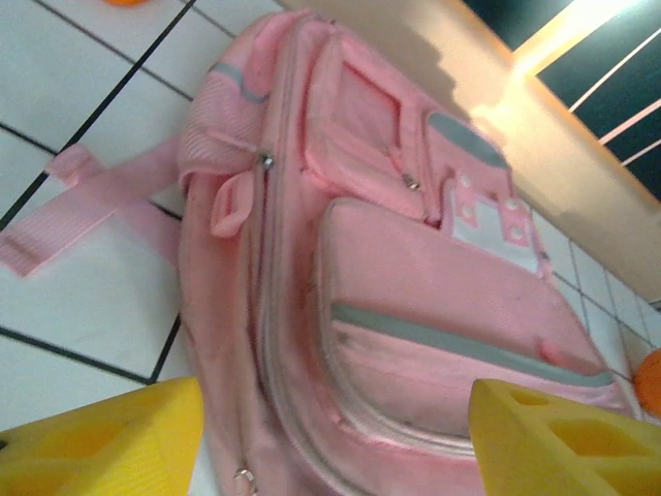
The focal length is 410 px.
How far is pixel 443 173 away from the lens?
0.355m

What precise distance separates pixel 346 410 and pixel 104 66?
0.271m

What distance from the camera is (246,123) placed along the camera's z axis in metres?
0.269

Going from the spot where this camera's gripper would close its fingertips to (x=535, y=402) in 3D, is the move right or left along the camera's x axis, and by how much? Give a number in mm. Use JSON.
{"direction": "right", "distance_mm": 38}

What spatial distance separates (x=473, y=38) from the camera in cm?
46.3

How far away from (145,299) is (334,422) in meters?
0.125

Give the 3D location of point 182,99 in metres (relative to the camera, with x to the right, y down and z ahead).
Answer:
(-0.110, -0.113, 0.304)

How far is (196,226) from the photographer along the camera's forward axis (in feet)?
0.763

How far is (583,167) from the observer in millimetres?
575

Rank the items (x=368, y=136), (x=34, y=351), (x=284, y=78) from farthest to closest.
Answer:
(x=368, y=136) → (x=284, y=78) → (x=34, y=351)

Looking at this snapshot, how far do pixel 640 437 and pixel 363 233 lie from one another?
0.637 feet

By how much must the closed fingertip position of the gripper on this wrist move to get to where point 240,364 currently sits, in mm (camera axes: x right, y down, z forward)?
(-44, 20, 100)

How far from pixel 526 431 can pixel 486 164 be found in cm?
37.8

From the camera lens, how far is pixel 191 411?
8.6 centimetres

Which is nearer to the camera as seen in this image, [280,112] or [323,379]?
[323,379]

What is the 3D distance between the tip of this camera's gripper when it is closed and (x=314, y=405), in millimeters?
106

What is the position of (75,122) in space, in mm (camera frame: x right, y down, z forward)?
(-155, -78, 248)

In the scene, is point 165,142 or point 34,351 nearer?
point 34,351

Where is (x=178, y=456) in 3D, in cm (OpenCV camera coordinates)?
(-3.0, 4.1, 8.0)

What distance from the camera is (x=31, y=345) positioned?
0.191 meters

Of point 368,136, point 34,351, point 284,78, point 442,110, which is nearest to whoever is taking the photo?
point 34,351

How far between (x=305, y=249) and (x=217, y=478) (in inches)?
5.07

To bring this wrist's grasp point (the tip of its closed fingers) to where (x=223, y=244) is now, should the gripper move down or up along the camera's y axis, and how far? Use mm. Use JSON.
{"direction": "up", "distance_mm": 38}

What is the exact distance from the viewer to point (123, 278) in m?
0.227

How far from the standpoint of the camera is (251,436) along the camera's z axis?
0.181 metres

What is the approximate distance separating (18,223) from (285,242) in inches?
5.42

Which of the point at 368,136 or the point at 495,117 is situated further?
the point at 495,117
